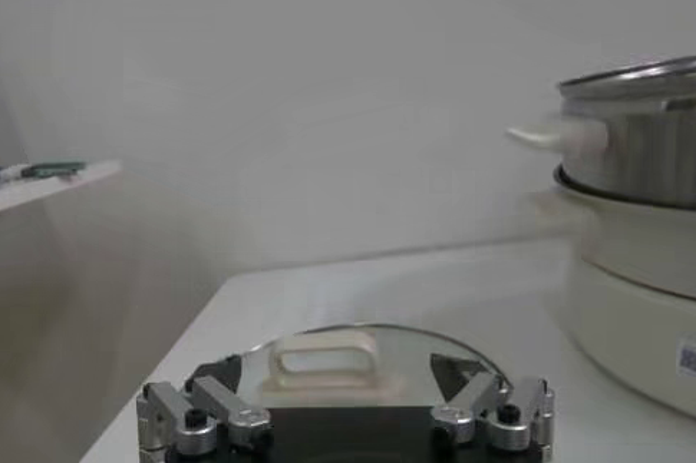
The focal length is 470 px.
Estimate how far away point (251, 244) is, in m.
0.739
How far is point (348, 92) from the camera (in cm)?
64.9
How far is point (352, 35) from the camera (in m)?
0.625
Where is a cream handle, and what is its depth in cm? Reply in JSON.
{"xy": [568, 135], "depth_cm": 31.1}
